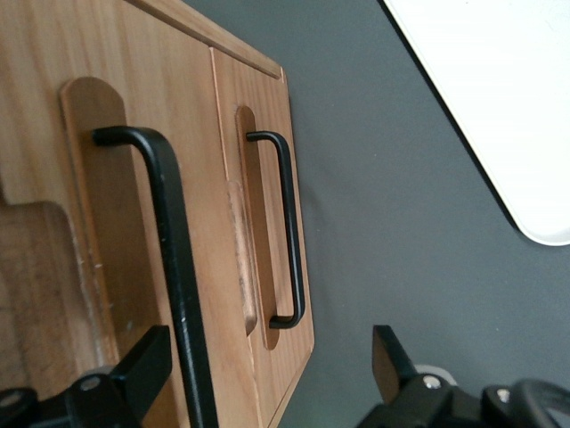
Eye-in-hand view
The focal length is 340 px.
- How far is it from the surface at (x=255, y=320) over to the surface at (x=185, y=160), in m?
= 0.14
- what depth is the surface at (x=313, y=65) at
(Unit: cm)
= 39
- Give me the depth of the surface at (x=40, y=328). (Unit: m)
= 0.12
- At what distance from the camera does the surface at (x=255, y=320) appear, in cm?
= 28
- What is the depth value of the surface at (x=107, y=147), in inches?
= 6
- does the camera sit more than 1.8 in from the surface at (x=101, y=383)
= Yes
